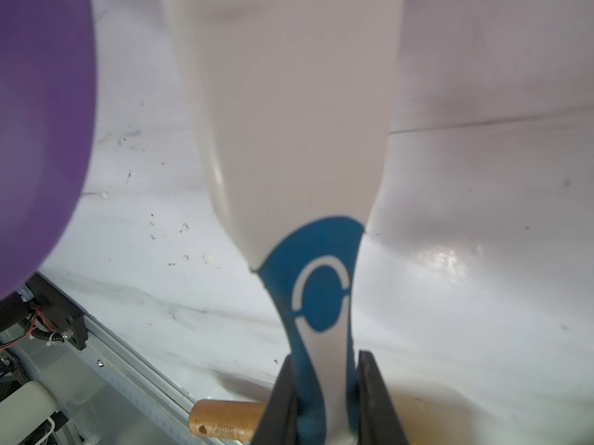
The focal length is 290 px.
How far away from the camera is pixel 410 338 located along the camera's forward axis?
12.9cm

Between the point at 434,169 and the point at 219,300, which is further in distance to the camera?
the point at 219,300

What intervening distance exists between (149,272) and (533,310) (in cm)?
22.7

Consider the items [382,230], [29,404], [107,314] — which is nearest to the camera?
[382,230]

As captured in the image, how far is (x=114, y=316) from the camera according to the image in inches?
11.73

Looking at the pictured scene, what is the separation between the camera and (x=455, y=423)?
0.453ft

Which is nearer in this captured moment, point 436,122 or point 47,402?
point 436,122

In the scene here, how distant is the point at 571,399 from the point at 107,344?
1.321 feet

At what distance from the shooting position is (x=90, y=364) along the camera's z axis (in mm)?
411

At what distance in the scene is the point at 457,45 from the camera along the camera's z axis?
0.242 ft

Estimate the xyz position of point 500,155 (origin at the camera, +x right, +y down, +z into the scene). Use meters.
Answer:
(0.062, -0.019, 0.080)

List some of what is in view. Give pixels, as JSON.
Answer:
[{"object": "blue-and-white brush", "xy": [292, 96]}]

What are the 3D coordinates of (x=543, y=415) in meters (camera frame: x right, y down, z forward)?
(0.101, 0.074, 0.111)

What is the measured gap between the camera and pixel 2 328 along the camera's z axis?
356mm

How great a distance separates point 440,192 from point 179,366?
0.267m

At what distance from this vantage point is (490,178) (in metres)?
0.084

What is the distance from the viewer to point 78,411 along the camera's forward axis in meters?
0.596

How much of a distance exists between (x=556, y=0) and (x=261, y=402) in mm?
257
